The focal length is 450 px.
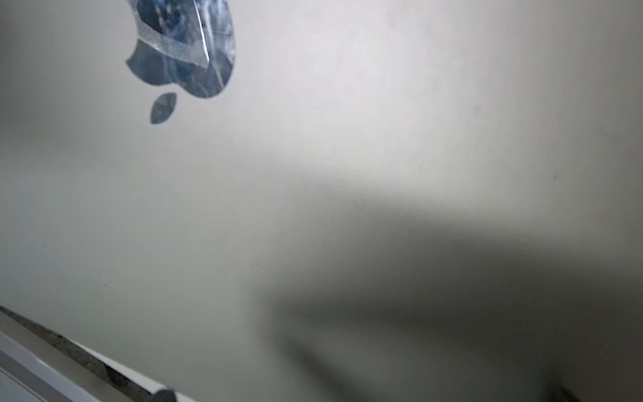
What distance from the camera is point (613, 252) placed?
0.278ft

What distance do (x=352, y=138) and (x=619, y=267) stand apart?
5.8 centimetres

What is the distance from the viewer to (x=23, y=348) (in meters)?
0.269

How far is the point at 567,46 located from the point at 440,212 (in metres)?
0.039

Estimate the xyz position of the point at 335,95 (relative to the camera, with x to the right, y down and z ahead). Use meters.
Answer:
(0.003, -0.021, 0.094)

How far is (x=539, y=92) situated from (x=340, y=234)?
5.2cm

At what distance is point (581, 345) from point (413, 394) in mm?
42

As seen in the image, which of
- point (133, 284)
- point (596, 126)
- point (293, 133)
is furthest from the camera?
point (133, 284)

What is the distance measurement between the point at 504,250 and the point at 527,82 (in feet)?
0.108

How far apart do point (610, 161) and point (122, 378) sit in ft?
0.836

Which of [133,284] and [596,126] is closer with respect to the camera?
[596,126]

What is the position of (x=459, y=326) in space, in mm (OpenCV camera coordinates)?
(32, 26, 104)

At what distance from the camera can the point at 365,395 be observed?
12.4 cm

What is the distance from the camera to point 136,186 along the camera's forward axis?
5.02 inches

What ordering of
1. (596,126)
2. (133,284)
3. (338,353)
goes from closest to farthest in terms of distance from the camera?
(596,126) → (338,353) → (133,284)

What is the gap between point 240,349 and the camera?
0.445ft

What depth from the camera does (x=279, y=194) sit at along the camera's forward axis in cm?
11.0

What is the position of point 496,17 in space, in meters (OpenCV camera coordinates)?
(0.031, -0.030, 0.076)

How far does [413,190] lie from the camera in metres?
0.095

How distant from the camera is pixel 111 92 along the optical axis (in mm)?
119

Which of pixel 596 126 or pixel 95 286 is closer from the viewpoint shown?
pixel 596 126

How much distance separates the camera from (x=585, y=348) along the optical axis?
94mm

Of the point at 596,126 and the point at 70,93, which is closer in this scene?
the point at 596,126
